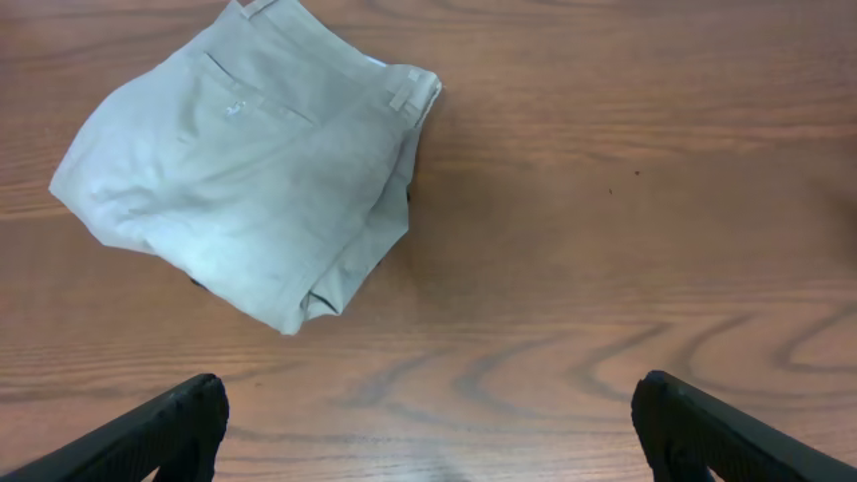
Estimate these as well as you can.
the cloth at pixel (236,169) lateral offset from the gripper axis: 15.4 centimetres to the left
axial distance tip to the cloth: 26.1 centimetres
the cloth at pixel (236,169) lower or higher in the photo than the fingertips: higher
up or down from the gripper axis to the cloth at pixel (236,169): down
